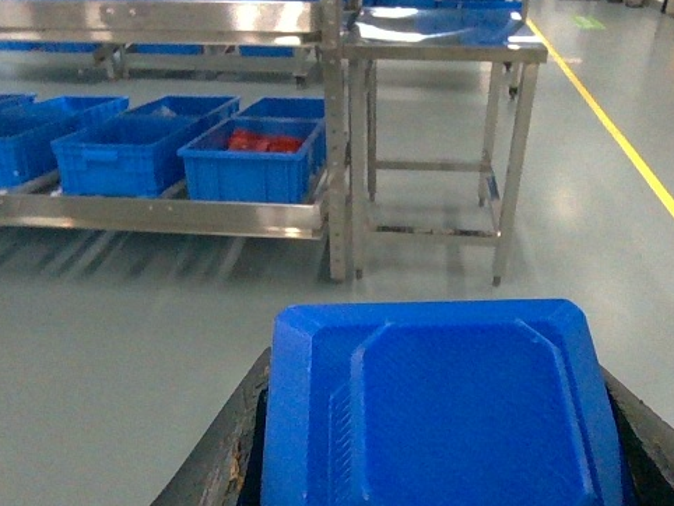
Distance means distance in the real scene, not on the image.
Please estimate how far point [69, 182] lies from point [484, 306].
6.1 ft or so.
How far from the camera would you say point [320, 193] is?
Point [320, 193] sits about 5.6 ft away.
Could you estimate how far point [24, 144] is from the camera?
Somewhere near 6.0 ft.
